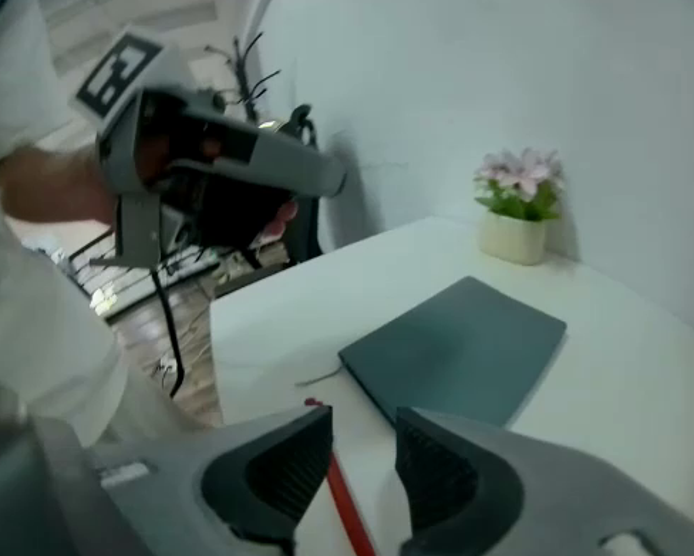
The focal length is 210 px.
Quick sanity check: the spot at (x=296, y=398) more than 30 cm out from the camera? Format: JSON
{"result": false}
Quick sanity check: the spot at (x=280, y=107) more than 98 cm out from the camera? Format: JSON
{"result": true}
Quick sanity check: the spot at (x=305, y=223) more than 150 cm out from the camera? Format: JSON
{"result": false}
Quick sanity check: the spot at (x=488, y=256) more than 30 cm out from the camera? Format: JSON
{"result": true}
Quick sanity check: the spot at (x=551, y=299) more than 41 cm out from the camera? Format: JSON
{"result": false}
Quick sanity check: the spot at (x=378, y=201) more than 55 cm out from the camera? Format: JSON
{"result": true}
